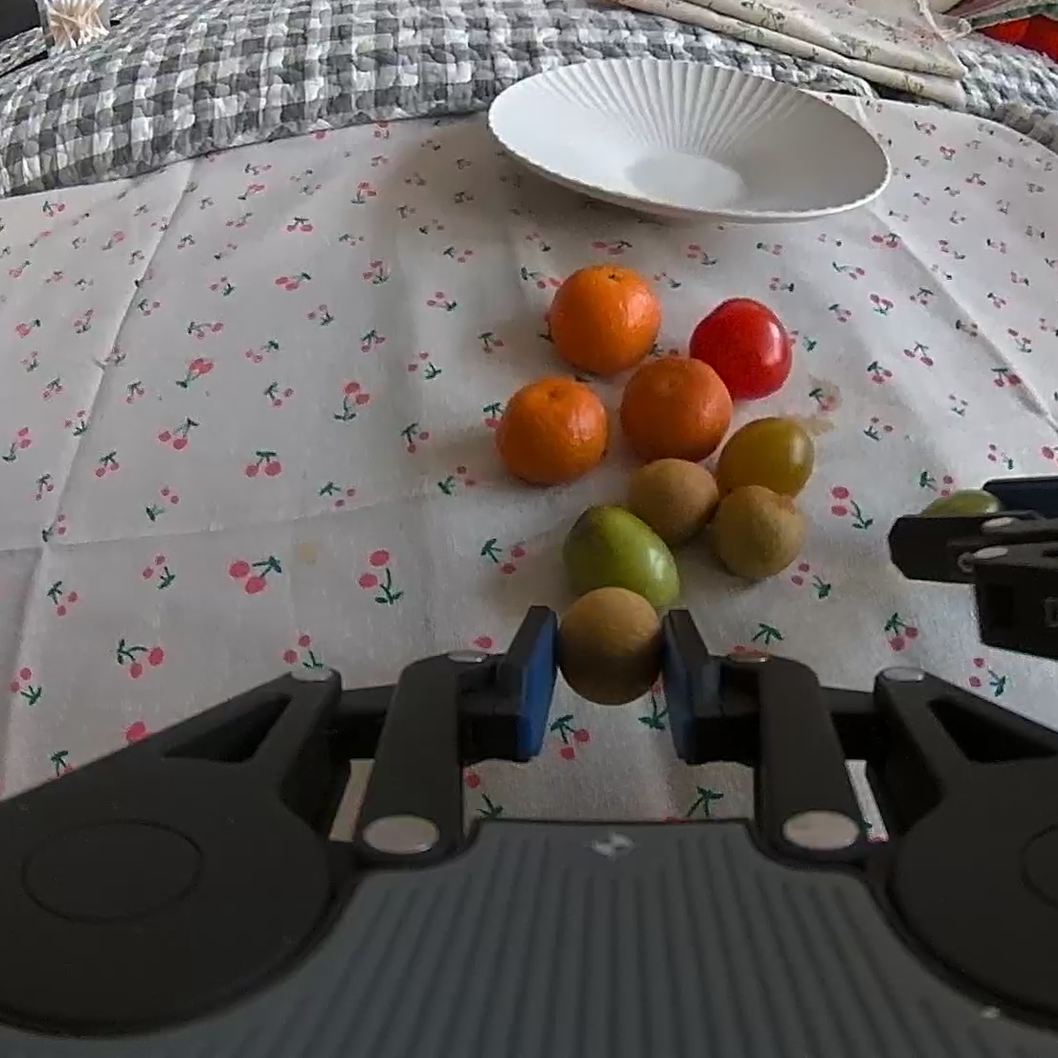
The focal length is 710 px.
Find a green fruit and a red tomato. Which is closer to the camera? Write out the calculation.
Green fruit: at (611, 550), depth ≈ 19.2 cm
Red tomato: at (739, 338), depth ≈ 25.6 cm
Comparison: 19.2 < 25.6
Closer to the camera: green fruit
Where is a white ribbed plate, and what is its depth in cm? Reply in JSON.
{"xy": [680, 139], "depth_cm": 40.4}
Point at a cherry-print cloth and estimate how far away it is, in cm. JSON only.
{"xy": [175, 438], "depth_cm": 23.6}
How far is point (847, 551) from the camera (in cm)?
22.4
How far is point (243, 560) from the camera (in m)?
0.21
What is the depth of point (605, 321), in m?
0.26
